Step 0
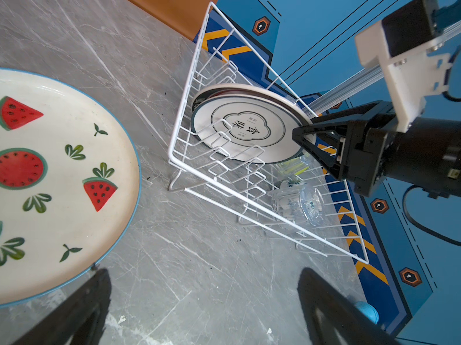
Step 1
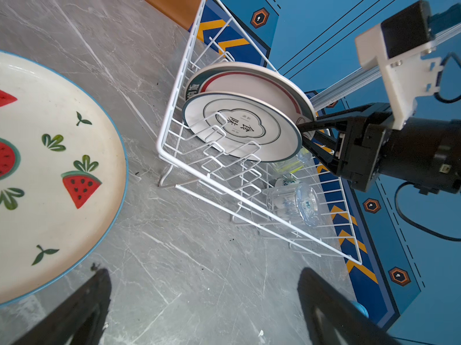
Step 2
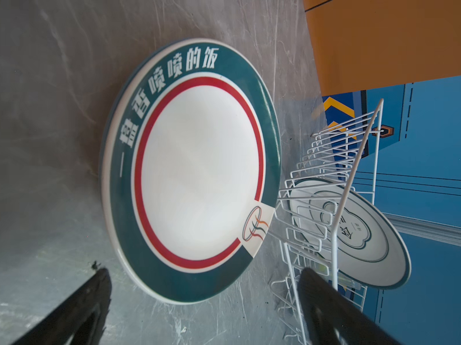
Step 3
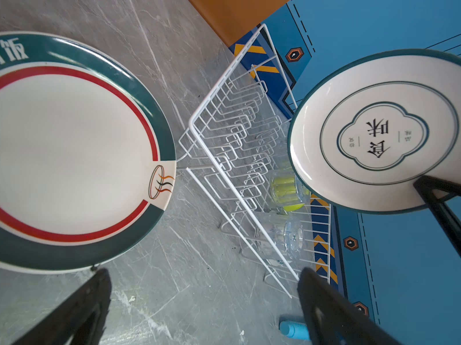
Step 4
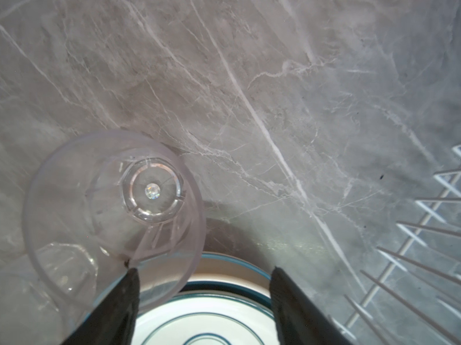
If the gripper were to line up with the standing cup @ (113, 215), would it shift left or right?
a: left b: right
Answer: a
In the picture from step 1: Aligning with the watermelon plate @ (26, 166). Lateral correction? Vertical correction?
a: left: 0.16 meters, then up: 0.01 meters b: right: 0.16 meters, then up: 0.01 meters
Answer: a
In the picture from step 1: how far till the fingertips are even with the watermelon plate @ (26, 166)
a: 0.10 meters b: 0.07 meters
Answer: a
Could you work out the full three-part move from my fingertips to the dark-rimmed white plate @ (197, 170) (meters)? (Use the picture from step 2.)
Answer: left: 0.01 meters, then up: 0.01 meters, then forward: 0.10 meters
